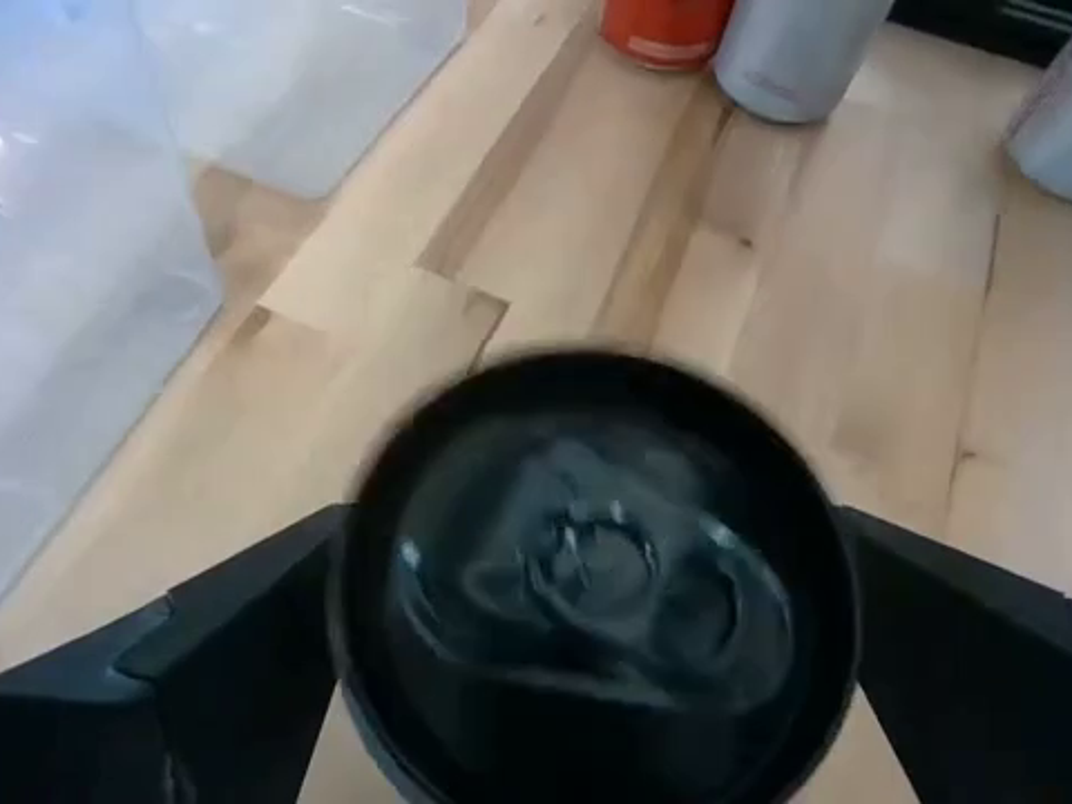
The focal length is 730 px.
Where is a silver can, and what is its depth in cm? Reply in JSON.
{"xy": [796, 41], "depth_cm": 31.4}
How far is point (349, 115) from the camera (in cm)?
33.2
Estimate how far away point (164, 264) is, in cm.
28.2
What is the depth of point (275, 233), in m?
0.294
